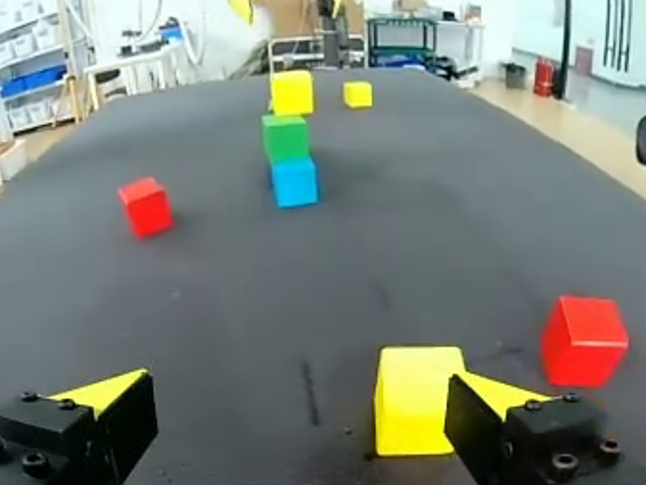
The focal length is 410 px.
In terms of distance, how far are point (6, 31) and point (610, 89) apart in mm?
6459

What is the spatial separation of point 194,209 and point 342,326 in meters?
0.168

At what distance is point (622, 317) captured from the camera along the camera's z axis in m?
0.179

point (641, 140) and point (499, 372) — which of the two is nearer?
point (499, 372)

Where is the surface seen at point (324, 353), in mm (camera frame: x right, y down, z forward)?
(1, 51, 180)

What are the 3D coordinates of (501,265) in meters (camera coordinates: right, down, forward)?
(0.107, 0.014, 0.227)

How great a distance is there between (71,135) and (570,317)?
67.0 cm

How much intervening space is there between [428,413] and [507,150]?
352mm

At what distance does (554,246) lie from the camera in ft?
0.791

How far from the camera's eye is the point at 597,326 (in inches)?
5.60

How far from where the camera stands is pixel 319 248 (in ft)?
0.830

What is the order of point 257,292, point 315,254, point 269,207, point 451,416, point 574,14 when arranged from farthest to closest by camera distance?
point 574,14, point 269,207, point 315,254, point 257,292, point 451,416

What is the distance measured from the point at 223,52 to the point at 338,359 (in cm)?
425.1

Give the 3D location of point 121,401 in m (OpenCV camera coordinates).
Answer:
(-0.048, 0.039, 0.084)

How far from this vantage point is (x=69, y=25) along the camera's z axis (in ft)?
10.539

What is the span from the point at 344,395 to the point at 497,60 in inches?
207.30

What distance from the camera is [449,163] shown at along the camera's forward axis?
1.187 ft

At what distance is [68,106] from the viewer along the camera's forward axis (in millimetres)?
3636

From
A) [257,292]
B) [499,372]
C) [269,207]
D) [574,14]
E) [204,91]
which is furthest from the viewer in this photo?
[574,14]

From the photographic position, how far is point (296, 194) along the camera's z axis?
0.297 m

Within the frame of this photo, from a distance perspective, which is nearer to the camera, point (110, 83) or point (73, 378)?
point (73, 378)

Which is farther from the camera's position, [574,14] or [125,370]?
[574,14]

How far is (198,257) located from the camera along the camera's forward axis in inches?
9.81
